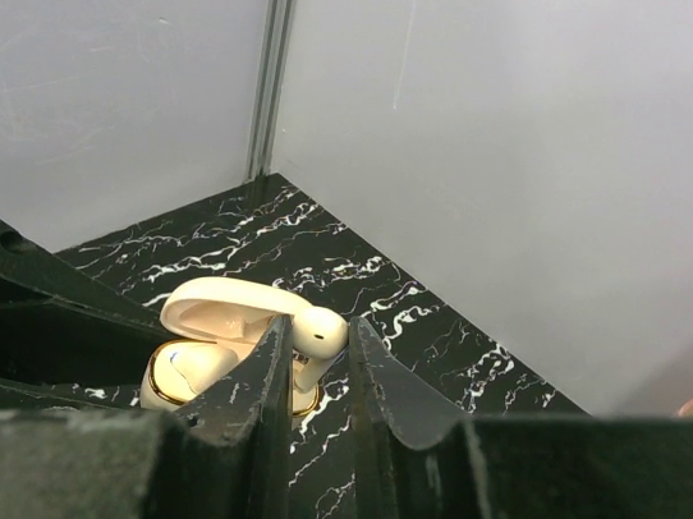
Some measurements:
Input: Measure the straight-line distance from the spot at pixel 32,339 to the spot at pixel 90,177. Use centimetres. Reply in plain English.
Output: Roughly 61.6cm.
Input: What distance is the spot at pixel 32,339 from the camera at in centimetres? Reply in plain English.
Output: About 15.0cm from the camera.
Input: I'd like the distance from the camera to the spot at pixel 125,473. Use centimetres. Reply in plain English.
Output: Maybe 3.2cm.
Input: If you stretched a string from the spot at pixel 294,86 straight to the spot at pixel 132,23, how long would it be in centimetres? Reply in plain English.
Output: Looks like 27.8cm.
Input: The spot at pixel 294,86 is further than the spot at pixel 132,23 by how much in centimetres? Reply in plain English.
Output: The gap is 21.2cm.
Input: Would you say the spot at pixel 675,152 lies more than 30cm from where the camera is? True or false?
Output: true
